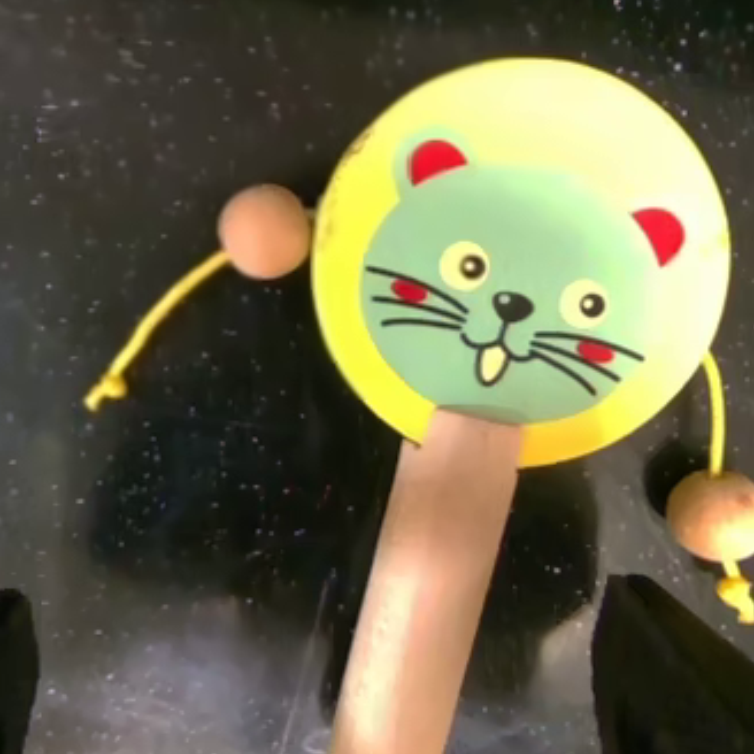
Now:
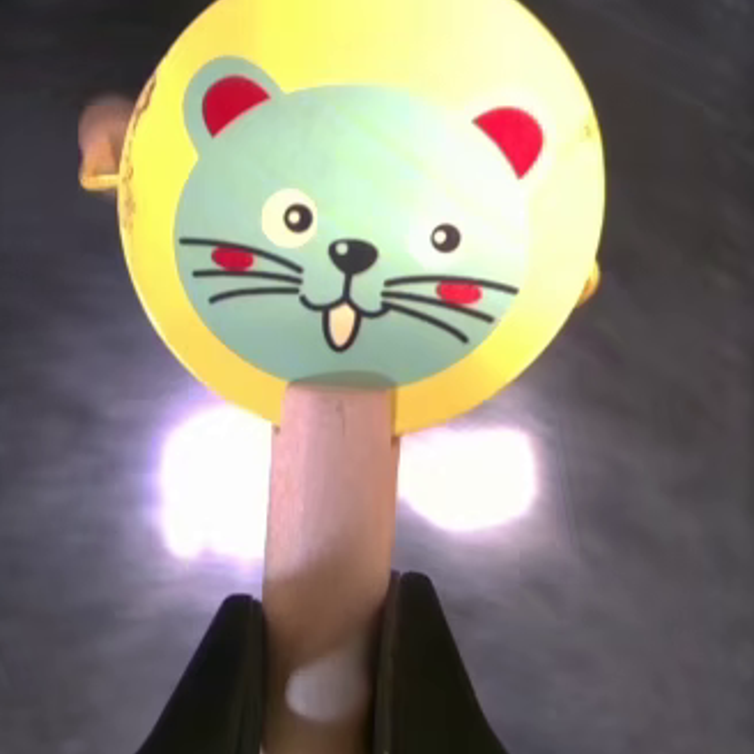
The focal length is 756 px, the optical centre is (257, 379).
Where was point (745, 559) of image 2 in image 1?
out of view
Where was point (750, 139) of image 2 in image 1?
out of view
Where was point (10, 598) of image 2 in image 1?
out of view
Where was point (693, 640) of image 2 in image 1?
out of view
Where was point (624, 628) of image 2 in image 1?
out of view
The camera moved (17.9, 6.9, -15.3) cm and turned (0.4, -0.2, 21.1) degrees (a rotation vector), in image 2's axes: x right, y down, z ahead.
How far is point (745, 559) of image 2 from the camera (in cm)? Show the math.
Same point in image 1: out of view, so can't triangulate
Depth by eye ≈ 27.6 cm
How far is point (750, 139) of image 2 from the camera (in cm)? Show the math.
Same point in image 1: out of view, so can't triangulate
Depth by eye ≈ 25.6 cm
